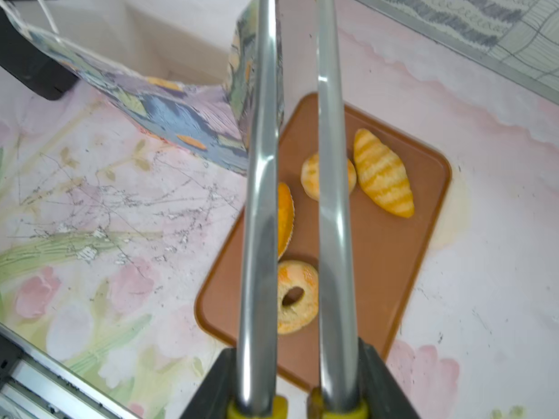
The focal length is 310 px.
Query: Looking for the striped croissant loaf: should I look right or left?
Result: right
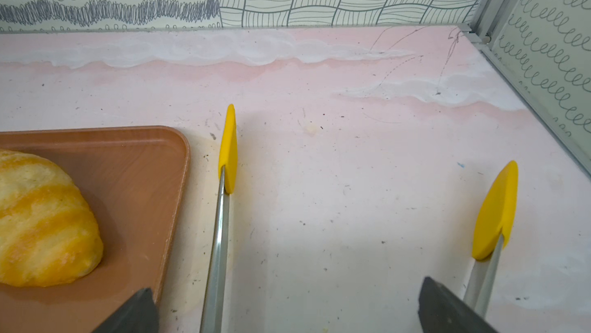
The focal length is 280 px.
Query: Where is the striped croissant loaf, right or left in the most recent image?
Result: left
